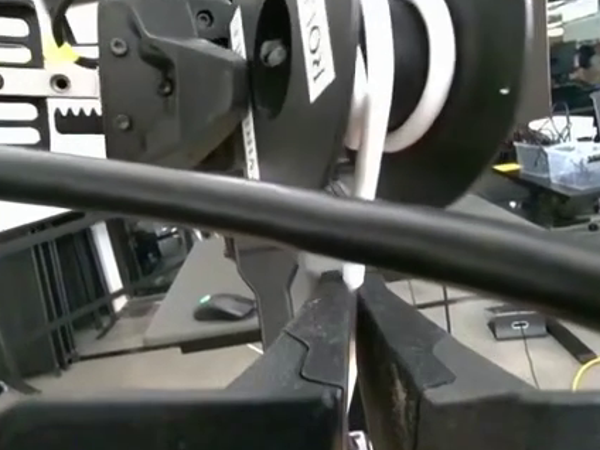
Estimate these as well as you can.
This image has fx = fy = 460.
What's the distance from my viewpoint to pixel column 10, row 113, in centimetres? No need to be exact. Tell me briefly.

16cm, roughly.

What's the distance from my viewpoint to pixel column 232, row 270, in centimetres? No need to be exact. Tell me briefly.

108cm, roughly.

What's the distance from my viewpoint to pixel column 6, row 275, in centimetres? No need to be exact. Tell me briefly.

233cm, roughly.

What's the distance from my viewpoint to pixel column 514, row 193, in centimetres? No need to be exact. Tell me briefly.

254cm, roughly.

What's the distance from my viewpoint to pixel column 207, row 283, in centimetres? No need to be exact. Tell me briefly.

104cm, roughly.

What's the distance from my viewpoint to pixel column 347, row 338, in centimetres? No need to be exact. Tell me briefly.

7cm, roughly.

How far does the camera sit from pixel column 183, row 53, in centimetres? No need to be exact. Tell me briefly.

Somewhere near 13cm.

If you measured straight from pixel column 207, row 283 to pixel column 347, row 338 with a ruler, what would you get, in centimetres? No need to be exact. Tell me briefly.

About 100cm, straight-line.

